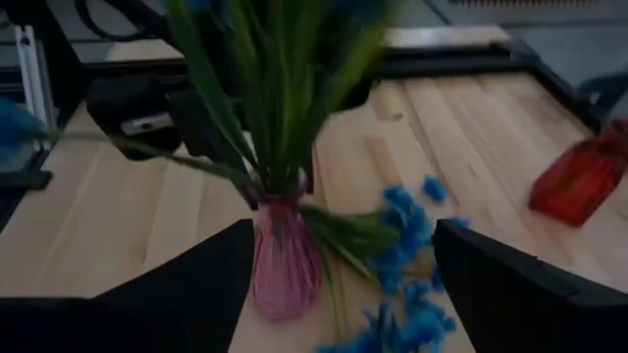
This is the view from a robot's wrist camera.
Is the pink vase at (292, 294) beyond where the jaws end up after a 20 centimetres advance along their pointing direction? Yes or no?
No
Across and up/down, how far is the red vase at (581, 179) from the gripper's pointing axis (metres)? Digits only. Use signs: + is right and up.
0.247, -0.054
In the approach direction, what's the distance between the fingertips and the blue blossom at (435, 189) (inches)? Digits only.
9.0
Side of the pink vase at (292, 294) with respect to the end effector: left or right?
left
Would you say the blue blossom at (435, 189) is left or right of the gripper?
right
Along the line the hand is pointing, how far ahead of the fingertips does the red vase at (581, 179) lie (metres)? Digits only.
0.192
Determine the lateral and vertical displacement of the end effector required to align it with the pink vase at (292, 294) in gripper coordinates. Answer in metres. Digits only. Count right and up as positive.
-0.030, -0.122
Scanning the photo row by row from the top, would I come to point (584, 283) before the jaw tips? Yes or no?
No
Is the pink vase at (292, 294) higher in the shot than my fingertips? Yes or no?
No
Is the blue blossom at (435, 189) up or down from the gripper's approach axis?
down
